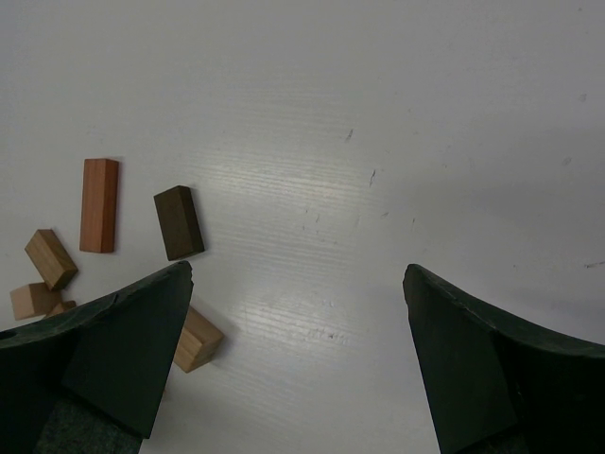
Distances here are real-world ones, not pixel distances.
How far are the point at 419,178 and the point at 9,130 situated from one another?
0.454m

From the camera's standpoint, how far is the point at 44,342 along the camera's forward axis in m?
0.071

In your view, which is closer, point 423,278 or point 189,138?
point 423,278

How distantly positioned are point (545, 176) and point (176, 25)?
1.082 feet

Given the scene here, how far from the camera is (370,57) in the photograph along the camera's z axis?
0.274 metres

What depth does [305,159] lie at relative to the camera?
29.0 centimetres

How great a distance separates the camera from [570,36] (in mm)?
229

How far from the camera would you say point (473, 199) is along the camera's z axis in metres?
0.247

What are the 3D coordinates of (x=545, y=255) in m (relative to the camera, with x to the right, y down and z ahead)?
(0.148, 0.019, 0.231)

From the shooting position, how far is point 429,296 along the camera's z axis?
0.117m

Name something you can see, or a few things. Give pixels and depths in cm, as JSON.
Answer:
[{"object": "dark block", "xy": [179, 221], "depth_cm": 31.4}, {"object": "reddish bar", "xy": [97, 204], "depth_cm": 34.8}]

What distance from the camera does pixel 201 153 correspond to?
1.064ft

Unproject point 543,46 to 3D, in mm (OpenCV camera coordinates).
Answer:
(149, -114, 234)

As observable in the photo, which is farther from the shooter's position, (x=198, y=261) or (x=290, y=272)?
(x=198, y=261)

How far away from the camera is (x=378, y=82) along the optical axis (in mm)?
271

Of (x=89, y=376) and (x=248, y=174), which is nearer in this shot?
(x=89, y=376)

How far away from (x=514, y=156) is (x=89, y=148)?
0.382m

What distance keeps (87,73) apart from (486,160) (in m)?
0.387
